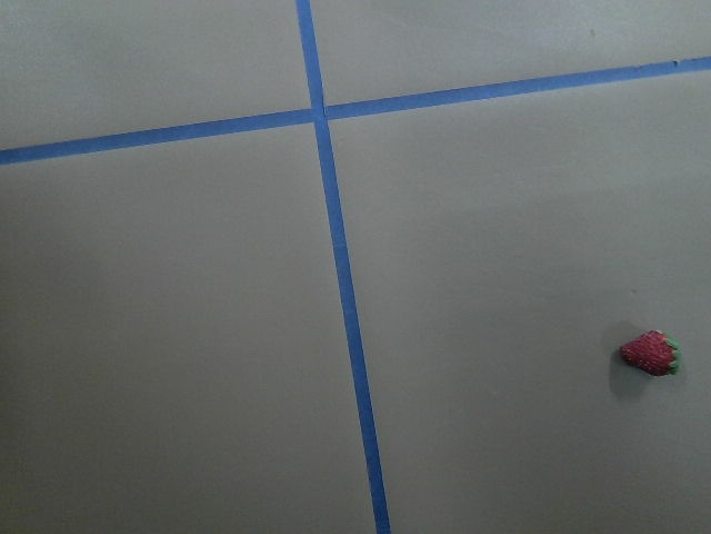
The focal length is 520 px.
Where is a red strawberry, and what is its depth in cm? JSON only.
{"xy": [652, 353], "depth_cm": 34.8}
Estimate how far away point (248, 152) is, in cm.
35.9
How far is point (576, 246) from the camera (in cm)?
37.3
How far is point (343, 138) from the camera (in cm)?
36.4
